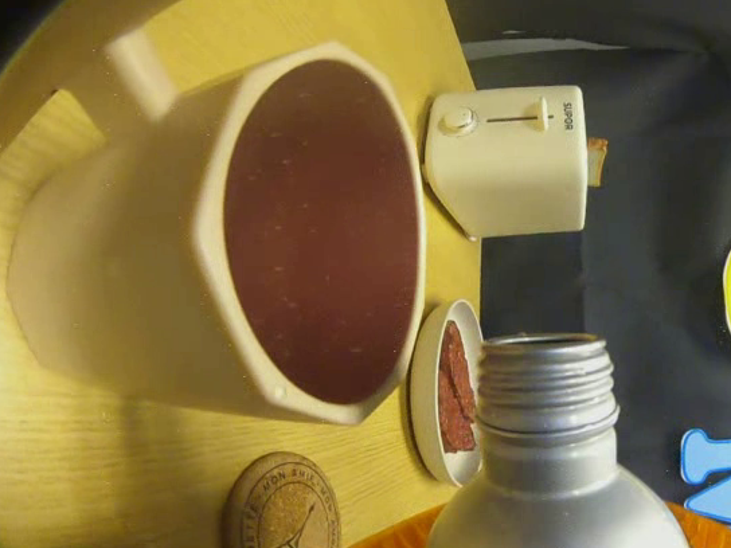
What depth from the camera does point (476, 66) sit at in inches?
36.81

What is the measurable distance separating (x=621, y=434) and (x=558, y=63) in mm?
929

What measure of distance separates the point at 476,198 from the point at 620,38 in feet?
2.539

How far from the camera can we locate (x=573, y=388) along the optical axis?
0.072m

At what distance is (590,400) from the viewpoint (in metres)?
0.072

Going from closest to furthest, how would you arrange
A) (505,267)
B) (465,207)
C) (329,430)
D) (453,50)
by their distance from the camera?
(329,430) < (465,207) < (453,50) < (505,267)

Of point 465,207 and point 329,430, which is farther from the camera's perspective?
point 465,207

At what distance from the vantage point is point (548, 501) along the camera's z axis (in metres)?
0.070

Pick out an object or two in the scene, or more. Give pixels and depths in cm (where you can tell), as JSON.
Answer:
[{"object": "coaster", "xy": [281, 517], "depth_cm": 16.5}, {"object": "toaster", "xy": [507, 159], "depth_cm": 40.2}, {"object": "small dish", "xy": [432, 394], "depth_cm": 33.7}, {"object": "bottle", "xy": [555, 535], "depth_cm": 6.4}, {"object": "desk", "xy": [74, 468]}, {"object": "cup", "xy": [222, 239]}]

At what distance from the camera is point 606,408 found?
0.236 feet

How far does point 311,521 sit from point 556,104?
452 mm

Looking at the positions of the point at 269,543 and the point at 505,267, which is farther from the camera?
the point at 505,267

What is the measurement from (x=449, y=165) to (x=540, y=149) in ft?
0.296

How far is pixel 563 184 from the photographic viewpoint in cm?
40.3

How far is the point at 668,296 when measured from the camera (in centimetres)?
61.7

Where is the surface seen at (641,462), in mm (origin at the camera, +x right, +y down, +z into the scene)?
(431, 359, 552)

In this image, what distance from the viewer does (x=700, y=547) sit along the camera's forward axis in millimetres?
66

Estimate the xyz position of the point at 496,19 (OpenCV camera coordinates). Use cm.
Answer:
(20.8, -67.5, 82.5)
